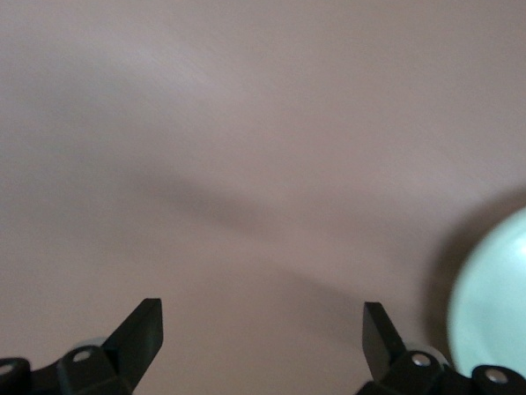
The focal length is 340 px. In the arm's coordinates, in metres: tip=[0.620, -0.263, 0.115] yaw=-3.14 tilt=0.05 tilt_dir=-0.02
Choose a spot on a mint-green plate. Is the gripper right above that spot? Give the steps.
Mint-green plate: pixel (506, 310)
Going straight down, the gripper lands at: (279, 252)
Offset right in the picture: about 0.180 m
Offset up in the picture: about -0.046 m
Picture right, in the arm's axes = (cos(yaw), sin(yaw)) = (cos(-3.14), sin(-3.14)) = (-1.000, -0.002)
Picture up, in the arm's axes = (-sin(yaw), cos(yaw)) = (0.002, -1.000)
Move = offset right * picture right + offset up * picture up = 0.180 * (-1.000, -0.002) + (-0.046) * (0.002, -1.000) = (-0.180, 0.046) m
New position = tip + move = (0.620, -0.263) + (-0.180, 0.046) = (0.440, -0.217) m
Length of the move = sqrt((-0.180)^2 + 0.046^2) = 0.186 m
Lined up (within 0.02 m)? 0.186 >= 0.02, so no
